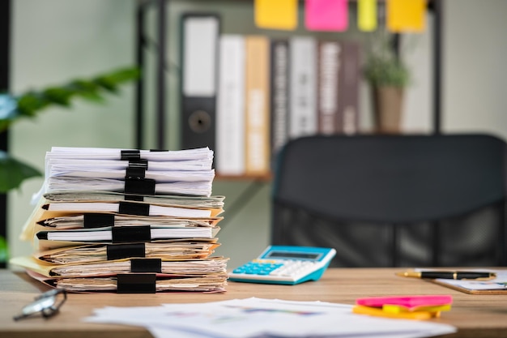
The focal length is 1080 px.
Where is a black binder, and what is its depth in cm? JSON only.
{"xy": [199, 78], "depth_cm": 269.0}
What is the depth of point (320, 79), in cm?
272.8
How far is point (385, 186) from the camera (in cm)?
202.2
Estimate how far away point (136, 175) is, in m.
1.371
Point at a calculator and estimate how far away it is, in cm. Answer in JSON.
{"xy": [285, 265], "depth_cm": 156.1}
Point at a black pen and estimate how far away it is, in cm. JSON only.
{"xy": [449, 275], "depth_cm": 157.0}
